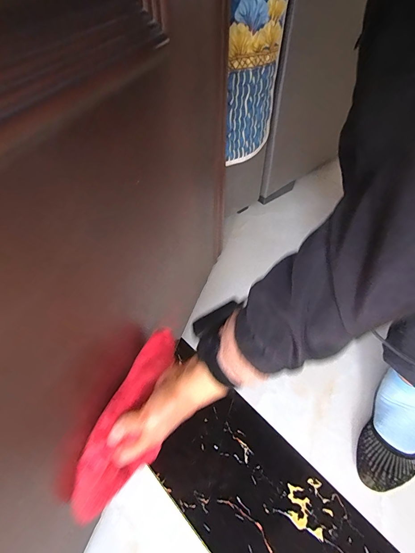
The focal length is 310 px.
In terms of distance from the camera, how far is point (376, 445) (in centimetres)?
50.1

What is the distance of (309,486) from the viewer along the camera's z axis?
497 millimetres

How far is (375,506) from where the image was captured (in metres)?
0.47

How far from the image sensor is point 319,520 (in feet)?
1.52

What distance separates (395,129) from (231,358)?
0.43 metres

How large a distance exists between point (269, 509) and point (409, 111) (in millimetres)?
621

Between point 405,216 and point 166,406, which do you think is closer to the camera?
point 405,216

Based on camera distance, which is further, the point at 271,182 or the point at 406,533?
the point at 271,182

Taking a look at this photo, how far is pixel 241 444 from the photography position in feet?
1.75

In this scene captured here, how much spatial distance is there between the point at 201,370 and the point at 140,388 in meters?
0.11

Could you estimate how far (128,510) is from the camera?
0.46 meters

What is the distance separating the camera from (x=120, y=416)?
0.36 meters

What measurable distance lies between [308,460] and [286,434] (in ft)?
0.17

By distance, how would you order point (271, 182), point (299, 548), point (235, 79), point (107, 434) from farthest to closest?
point (271, 182), point (235, 79), point (299, 548), point (107, 434)

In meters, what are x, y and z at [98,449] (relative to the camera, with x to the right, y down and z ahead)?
(-0.120, 0.191, 0.344)

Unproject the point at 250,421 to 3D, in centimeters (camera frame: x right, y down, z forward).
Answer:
(7.7, 25.9, 55.5)

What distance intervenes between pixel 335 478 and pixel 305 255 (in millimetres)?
442

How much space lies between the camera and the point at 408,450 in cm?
50.0

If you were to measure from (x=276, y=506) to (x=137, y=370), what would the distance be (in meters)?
0.31

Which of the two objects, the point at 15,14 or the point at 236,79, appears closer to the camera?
the point at 15,14

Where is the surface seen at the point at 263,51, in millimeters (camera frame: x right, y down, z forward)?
(109, -437, 603)

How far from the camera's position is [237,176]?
2.735 ft

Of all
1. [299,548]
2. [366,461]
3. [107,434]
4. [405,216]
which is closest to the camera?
[405,216]
